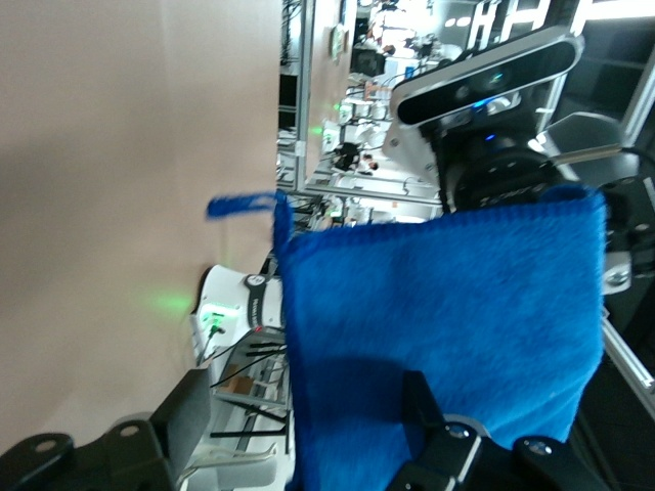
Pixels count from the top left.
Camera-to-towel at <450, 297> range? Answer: 0.146 metres
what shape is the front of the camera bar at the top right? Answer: It's a long bar with rounded ends.
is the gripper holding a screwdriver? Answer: No, it's holding a cloth.
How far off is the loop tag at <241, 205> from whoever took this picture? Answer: 0.153 metres
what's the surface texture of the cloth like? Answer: It looks soft and fuzzy, with stitching along the edge.
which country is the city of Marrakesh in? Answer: Morocco
